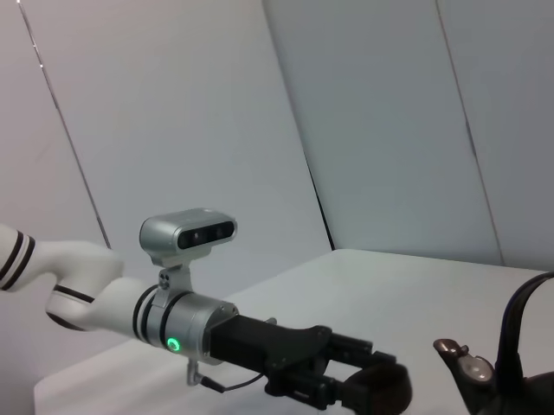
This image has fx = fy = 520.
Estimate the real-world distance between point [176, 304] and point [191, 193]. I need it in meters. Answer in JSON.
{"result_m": 0.474}
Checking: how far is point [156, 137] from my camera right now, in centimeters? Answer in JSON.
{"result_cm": 89.4}
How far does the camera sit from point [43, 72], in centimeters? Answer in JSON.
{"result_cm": 81.4}
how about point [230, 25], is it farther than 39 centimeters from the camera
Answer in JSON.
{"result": true}
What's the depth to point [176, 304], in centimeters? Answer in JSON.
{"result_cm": 46.9}
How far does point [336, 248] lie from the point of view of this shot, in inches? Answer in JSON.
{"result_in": 42.2}
